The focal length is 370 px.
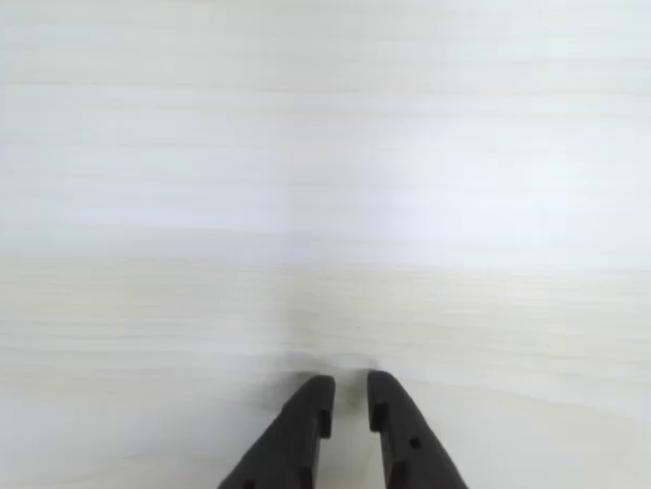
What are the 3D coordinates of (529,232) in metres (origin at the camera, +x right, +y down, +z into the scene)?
(0.069, -0.004, 0.131)

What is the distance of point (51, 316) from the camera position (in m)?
0.126

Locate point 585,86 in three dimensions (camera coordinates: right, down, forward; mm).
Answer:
(87, -53, 134)

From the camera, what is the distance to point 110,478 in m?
0.124

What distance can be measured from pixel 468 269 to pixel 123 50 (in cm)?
14.4

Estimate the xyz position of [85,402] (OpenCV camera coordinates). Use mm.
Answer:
(-87, 57, 125)

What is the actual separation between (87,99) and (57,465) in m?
0.134

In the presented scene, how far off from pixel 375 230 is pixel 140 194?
8.4cm

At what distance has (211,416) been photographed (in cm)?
12.6

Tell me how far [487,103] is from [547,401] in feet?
0.338

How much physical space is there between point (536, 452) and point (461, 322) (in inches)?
2.03

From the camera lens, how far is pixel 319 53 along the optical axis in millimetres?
133

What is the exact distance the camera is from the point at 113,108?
0.131 m

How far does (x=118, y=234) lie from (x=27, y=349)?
2.15 inches

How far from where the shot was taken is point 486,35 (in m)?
0.134

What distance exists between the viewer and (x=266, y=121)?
132 mm

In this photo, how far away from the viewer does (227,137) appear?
0.131 m

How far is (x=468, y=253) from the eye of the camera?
0.130 metres
